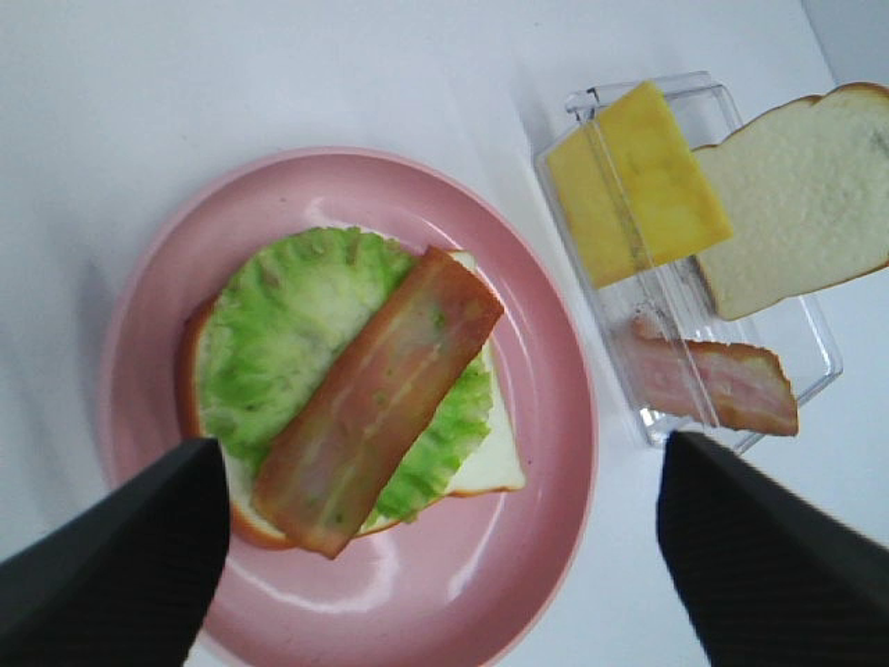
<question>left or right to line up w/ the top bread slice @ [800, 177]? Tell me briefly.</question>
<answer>Right for the top bread slice @ [800, 177].</answer>
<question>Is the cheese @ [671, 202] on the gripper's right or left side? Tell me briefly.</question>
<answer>My answer: right.</answer>
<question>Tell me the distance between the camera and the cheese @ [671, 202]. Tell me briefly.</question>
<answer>Close to 321 millimeters.</answer>
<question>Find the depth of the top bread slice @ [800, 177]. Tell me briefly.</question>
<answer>Its depth is about 380 millimeters.</answer>
